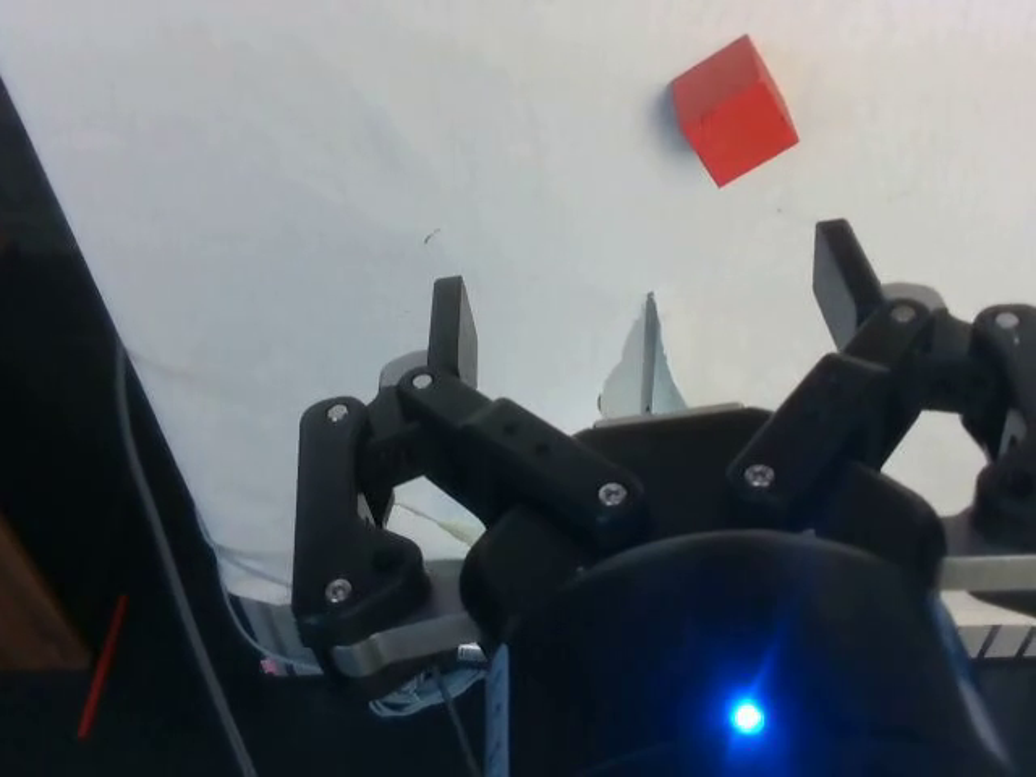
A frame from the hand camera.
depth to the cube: 20.8 in
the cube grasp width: 2.1 in
